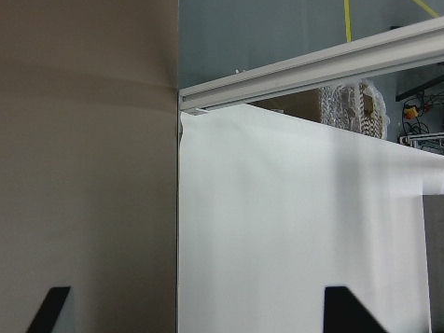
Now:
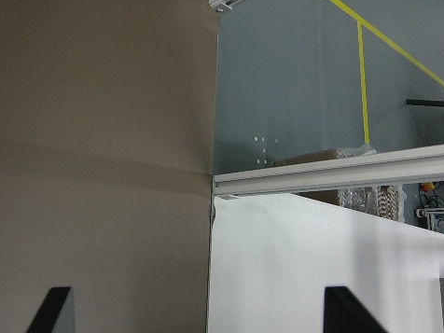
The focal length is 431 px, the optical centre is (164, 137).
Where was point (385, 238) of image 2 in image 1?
[368, 155]
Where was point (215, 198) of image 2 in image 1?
[182, 113]
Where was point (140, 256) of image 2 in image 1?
[97, 176]
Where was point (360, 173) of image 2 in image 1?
[336, 64]
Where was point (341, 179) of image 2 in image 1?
[315, 74]
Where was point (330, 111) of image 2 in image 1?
[313, 40]
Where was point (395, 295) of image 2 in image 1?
[377, 213]
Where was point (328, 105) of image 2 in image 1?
[311, 34]
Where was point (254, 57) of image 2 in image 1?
out of view
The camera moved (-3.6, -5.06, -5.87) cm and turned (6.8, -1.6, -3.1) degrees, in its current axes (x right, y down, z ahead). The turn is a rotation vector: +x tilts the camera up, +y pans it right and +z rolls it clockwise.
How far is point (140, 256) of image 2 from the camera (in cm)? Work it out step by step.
Same point in image 1: (97, 176)
Lens distortion: small
With the camera's turn undone = (97, 176) rotated by (-6.8, 1.6, 3.1) degrees = (105, 225)
Disparity in x = 105 − 140 = -35 px
Pixels from centre = 105 − 164 = -59 px
Depth = (focal length × move right − pixels from centre × move ahead) ÷ disparity = (431 × (-3.6) − (-59) × (-5.87)) ÷ (-35) = (-1551.6 − 346.33) ÷ (-35) = -1897.93 ÷ (-35) = 54.2 cm
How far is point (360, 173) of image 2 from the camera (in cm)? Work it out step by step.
Same point in image 1: (336, 64)
Lens distortion: small
With the camera's turn undone = (336, 64) rotated by (-6.8, 1.6, 3.1) degrees = (350, 125)
Disparity in y = 125 − 173 = -48 px
Pixels from centre = 125 − 137 = -12 px
Depth = (focal length × move down − pixels from centre × move ahead) ÷ disparity = (431 × (-5.06) − (-12) × (-5.87)) ÷ (-48) = (-2180.86 − 70.44) ÷ (-48) = -2251.3 ÷ (-48) = 46.9 cm
